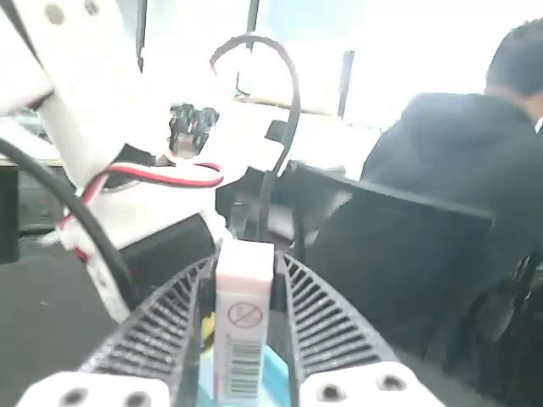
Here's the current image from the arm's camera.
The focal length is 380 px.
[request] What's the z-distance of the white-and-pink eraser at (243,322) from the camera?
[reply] The depth of the white-and-pink eraser at (243,322) is 12.4 centimeters.
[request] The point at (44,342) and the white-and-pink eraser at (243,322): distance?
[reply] The vector from the point at (44,342) to the white-and-pink eraser at (243,322) has a length of 37.2 centimeters.
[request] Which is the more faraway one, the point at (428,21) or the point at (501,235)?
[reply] Of the point at (428,21) and the point at (501,235), the camera is farther from the point at (428,21).
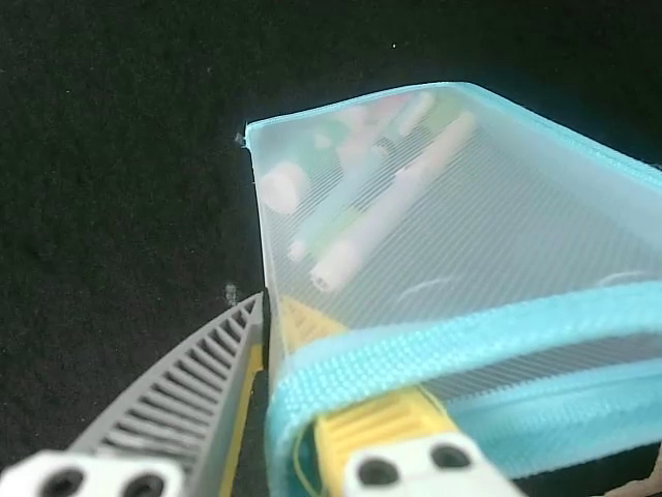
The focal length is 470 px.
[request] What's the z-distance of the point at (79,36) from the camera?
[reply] The depth of the point at (79,36) is 29.5 centimeters.
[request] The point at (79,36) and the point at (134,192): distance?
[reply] The vector from the point at (79,36) to the point at (134,192) has a length of 10.3 centimeters.
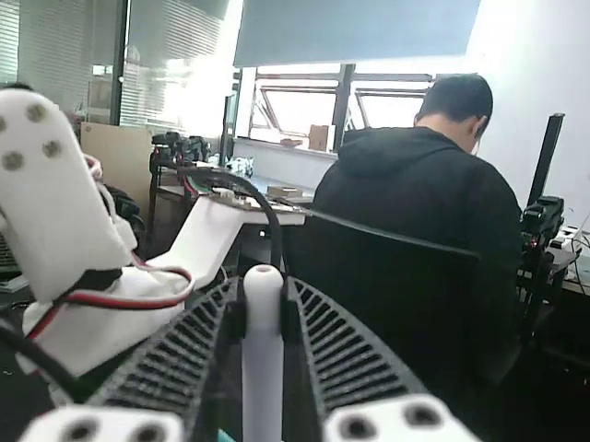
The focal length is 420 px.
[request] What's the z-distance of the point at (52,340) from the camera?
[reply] The depth of the point at (52,340) is 13.2 centimeters.
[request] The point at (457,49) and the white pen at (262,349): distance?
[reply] The vector from the point at (457,49) to the white pen at (262,349) has a length of 213.2 centimeters.
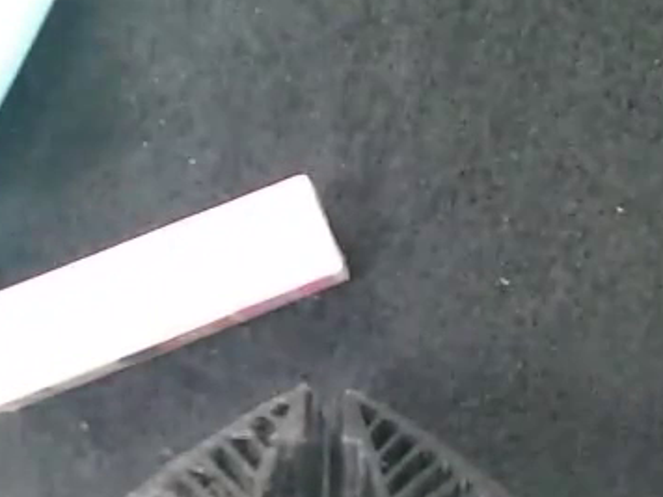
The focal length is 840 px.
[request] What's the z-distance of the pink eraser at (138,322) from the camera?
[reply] The depth of the pink eraser at (138,322) is 15.8 centimeters.
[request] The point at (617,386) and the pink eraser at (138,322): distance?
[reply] The vector from the point at (617,386) to the pink eraser at (138,322) has a length of 9.3 centimeters.
